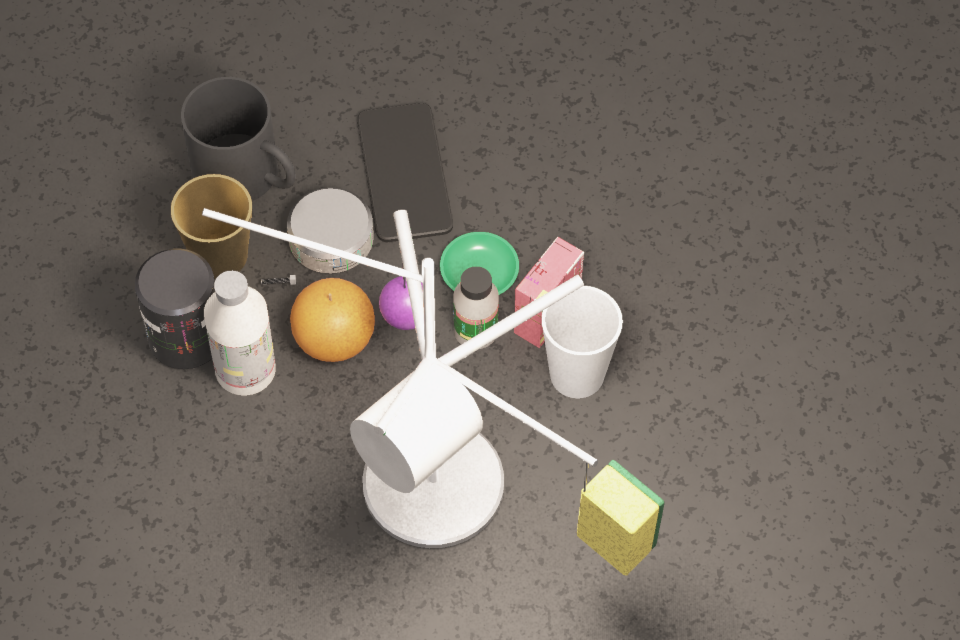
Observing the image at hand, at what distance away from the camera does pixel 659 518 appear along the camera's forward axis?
72.96 inches

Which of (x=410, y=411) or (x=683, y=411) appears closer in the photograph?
(x=410, y=411)

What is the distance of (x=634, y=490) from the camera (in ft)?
6.03

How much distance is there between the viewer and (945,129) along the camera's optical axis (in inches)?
90.83

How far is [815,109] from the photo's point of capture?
7.608 ft

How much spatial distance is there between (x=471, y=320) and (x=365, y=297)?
10.5 cm

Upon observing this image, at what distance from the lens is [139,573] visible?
2.05 metres

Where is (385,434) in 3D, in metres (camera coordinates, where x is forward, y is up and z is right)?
(1.830, -0.094, -0.078)

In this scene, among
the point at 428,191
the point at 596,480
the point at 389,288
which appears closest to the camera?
the point at 596,480

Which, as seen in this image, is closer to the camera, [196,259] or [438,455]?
[438,455]

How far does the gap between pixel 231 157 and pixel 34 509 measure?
0.39 meters

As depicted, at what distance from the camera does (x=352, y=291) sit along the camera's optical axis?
6.965 ft

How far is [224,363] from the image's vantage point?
209.6 centimetres

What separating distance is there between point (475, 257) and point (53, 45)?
1.707 ft

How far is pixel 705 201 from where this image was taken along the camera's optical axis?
2.26 m

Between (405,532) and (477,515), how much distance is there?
69 mm

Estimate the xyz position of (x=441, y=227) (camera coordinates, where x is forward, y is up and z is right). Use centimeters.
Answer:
(223.2, 9.3, -3.9)
